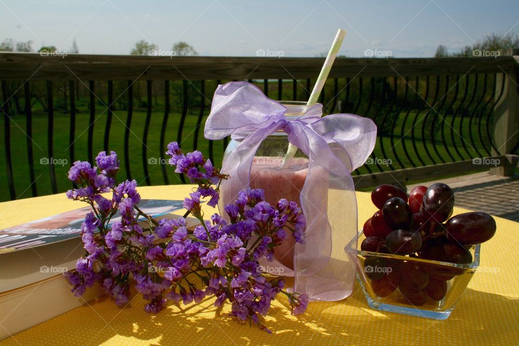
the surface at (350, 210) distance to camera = 19 in
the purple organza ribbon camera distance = 19 in
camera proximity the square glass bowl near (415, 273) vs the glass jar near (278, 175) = the square glass bowl
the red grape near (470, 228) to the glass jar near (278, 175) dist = 6 in
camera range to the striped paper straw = 20 in
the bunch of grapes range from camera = 17 in
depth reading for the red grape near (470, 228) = 17 in
